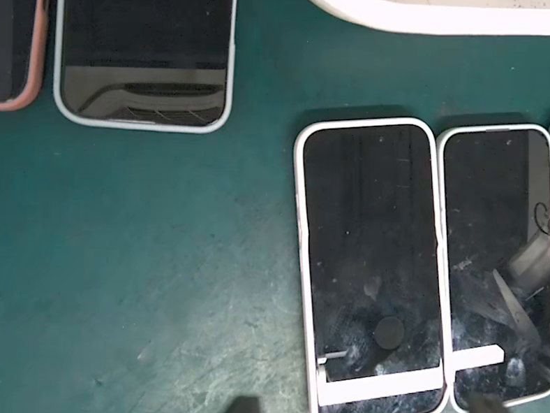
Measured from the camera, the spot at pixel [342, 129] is 0.237 metres away.
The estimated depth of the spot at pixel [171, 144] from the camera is 0.236 metres.
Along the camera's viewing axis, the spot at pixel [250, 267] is 0.245 metres out.
